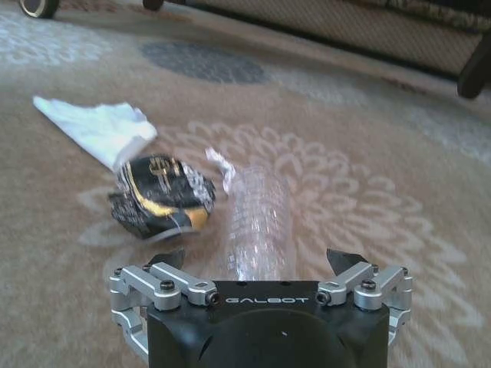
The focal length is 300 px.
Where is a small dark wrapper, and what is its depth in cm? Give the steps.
Position in the image: (164, 195)
Opposite edges: (111, 205), (213, 186)
Size in the image = √((213 - 111)² + (205 - 186)²) = 104 px
Physical size ≈ 9.3 cm
Distance = focal length · physical size / size in the image = 300 · 9.3 / 104 = 26.8 cm
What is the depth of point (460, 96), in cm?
134.8
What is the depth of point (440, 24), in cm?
156.6
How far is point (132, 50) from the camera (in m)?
0.775
